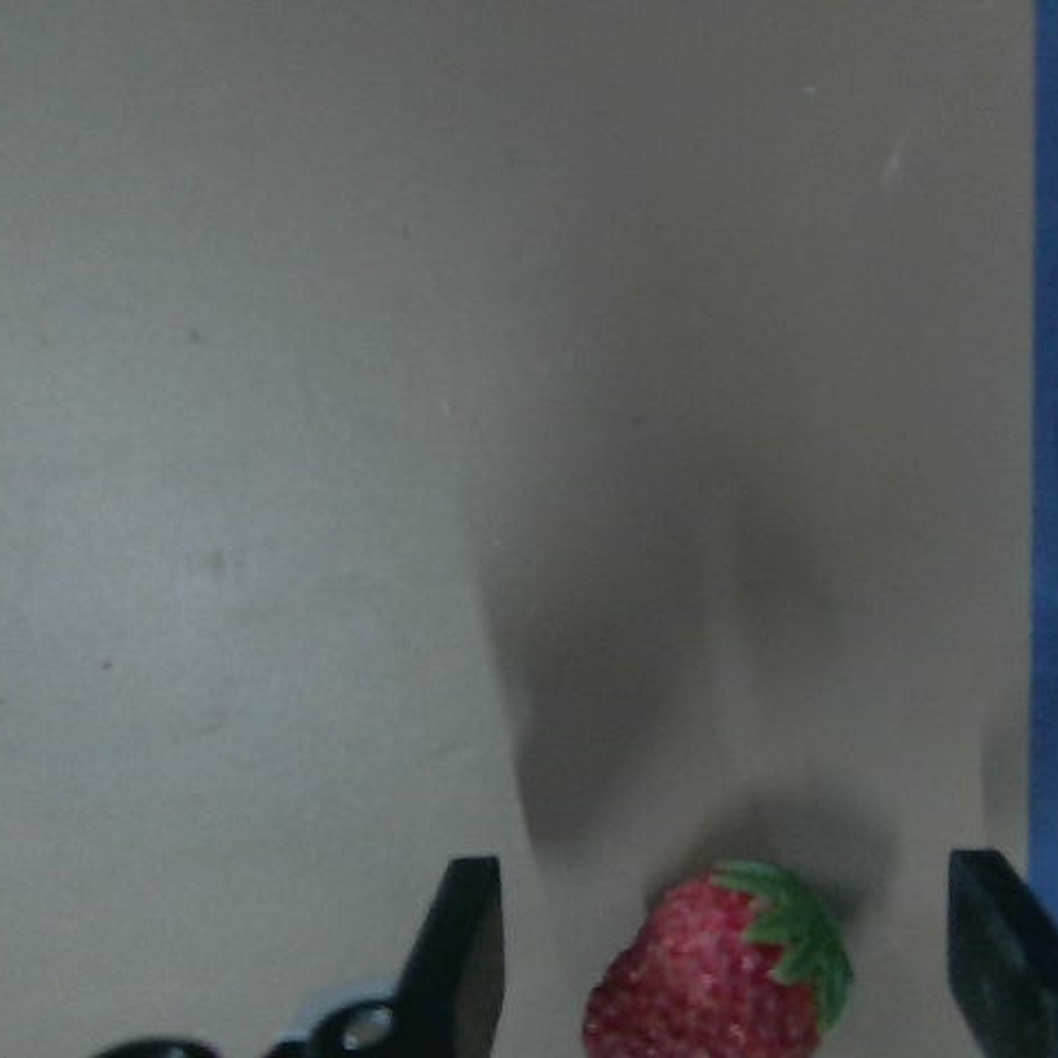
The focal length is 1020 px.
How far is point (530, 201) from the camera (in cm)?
13.1
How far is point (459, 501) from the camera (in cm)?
14.4
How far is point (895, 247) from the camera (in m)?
0.135
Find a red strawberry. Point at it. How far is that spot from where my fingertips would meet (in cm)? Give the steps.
Where the fingertips would meet: pixel (722, 900), depth ≈ 16.0 cm
Red strawberry: pixel (737, 970), depth ≈ 14.3 cm
Forward = object depth - fingertip depth = 14.3 - 16.0 = -1.7 cm
Right of the fingertips ≈ 0.1 cm
Down from the fingertips ≈ 0.4 cm
Distance = √(forward² + right² + down²) = √((-1.7)² + 0.1² + 0.4²) = 1.7 cm
